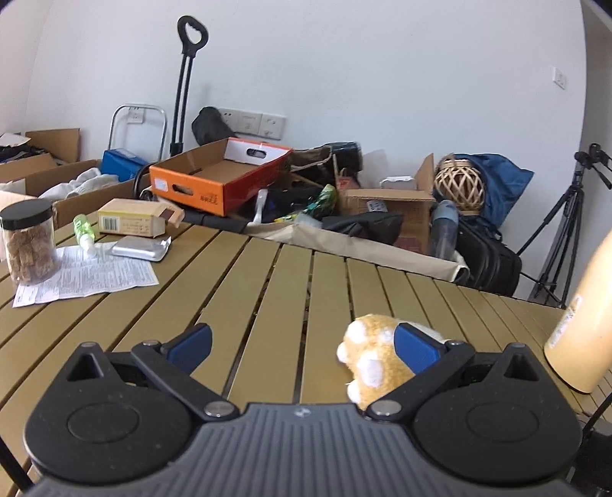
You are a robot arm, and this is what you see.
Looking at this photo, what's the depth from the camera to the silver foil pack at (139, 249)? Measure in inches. 14.7
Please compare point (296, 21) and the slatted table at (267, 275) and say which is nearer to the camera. slatted table at (267, 275)
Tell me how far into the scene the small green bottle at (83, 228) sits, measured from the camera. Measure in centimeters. 35.4
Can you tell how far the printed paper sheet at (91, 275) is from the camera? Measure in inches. 11.7
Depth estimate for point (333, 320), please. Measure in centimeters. 34.6
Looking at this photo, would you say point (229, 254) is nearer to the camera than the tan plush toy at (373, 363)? no
